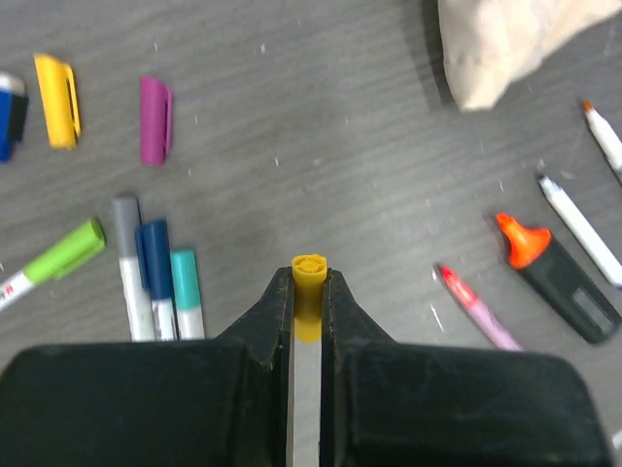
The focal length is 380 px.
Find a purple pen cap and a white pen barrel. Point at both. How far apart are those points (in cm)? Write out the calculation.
Purple pen cap: pixel (156, 96), depth ~ 18.3 cm
White pen barrel: pixel (137, 297), depth ~ 19.3 cm
Offset across the image ~ 9.9 cm
Depth offset = 19.3 - 18.3 = 1.0 cm
Distance = sqrt(offset across the image**2 + depth offset**2) = sqrt(9.9**2 + 1.0**2) = 10.0 cm
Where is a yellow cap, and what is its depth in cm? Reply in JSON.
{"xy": [309, 271], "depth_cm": 13.0}
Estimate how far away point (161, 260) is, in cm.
19.2
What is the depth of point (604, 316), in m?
0.21
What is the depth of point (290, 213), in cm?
20.4
